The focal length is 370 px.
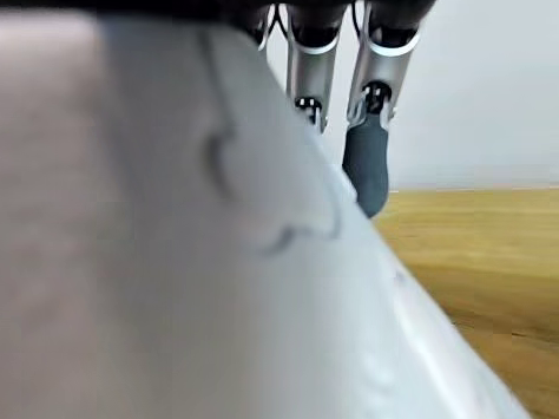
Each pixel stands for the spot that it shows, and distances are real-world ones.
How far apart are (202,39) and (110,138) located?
0.02m

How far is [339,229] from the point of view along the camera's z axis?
0.07m

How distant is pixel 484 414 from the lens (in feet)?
0.26

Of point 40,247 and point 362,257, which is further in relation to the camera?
point 362,257

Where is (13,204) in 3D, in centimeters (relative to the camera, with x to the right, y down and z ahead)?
(-3.3, -0.1, 4.3)

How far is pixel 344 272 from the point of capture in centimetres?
6.9

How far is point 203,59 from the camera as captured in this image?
0.06m

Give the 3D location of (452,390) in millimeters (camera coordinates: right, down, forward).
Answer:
(32, 34, 77)

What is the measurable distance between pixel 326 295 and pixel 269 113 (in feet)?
0.11

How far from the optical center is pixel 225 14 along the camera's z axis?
0.06 meters

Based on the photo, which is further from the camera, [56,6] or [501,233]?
[501,233]

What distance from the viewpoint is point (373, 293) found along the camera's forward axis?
0.234ft

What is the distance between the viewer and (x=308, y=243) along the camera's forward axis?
0.215 feet

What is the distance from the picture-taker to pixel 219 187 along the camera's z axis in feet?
0.20

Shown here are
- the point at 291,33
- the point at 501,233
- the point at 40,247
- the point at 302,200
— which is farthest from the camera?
the point at 501,233

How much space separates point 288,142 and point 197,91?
1.9 centimetres

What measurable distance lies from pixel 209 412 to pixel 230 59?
0.177ft

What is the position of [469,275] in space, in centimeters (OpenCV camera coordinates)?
(8.0, 2.8, 17.3)

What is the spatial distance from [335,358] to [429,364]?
2.4cm

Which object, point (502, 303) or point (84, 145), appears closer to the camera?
point (84, 145)

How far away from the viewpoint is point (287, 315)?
0.201 feet

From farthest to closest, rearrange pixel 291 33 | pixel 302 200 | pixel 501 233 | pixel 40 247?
pixel 501 233, pixel 291 33, pixel 302 200, pixel 40 247
